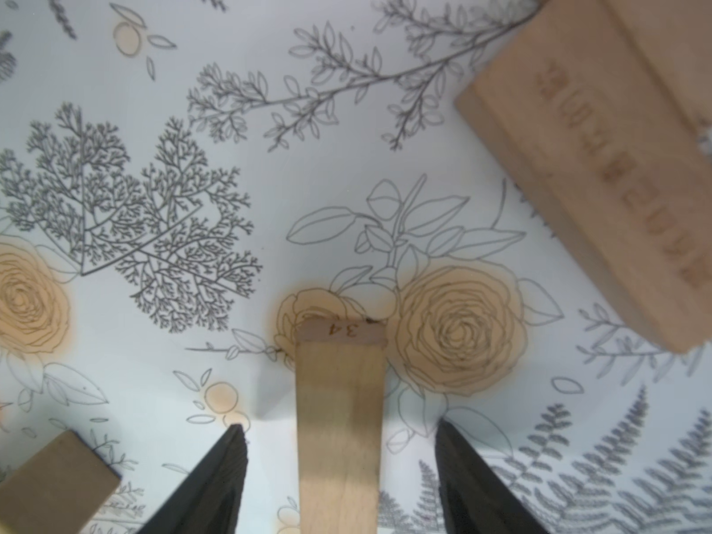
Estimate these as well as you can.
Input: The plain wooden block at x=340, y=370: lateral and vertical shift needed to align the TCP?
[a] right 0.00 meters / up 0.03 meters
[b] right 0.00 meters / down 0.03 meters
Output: [a]
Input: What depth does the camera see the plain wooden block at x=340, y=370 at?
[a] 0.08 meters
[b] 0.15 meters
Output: [a]
